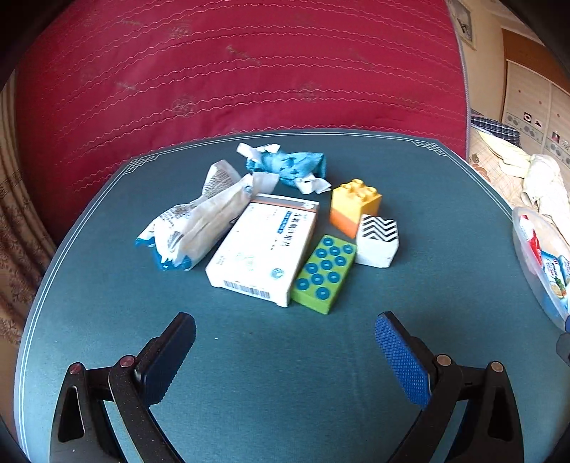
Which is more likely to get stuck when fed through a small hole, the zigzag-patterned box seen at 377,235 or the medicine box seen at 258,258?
the medicine box
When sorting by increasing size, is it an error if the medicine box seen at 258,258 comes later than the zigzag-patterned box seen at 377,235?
no
